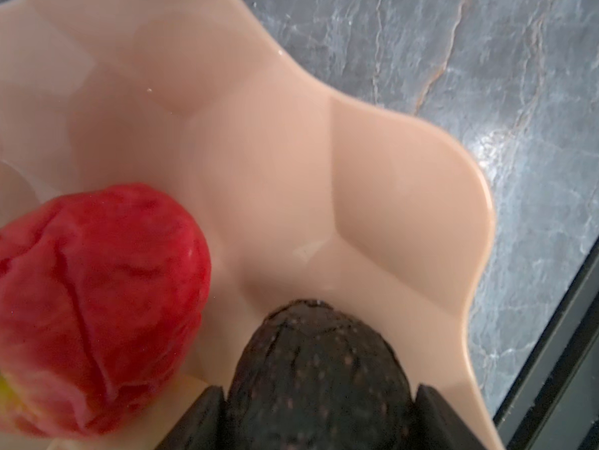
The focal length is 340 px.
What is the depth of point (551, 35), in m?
0.141
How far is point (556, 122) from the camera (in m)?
0.144
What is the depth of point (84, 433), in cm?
9.2
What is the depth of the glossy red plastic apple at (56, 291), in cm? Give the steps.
Physical span ≈ 6.1 cm
Edges: (18, 218), (125, 423)
Apparent span = √((125 − 18)² + (423 − 218)²) = 231 px
Distance from the camera = focal length × physical span ÷ apparent span = 340 × 6.1 ÷ 231 = 9.0 cm
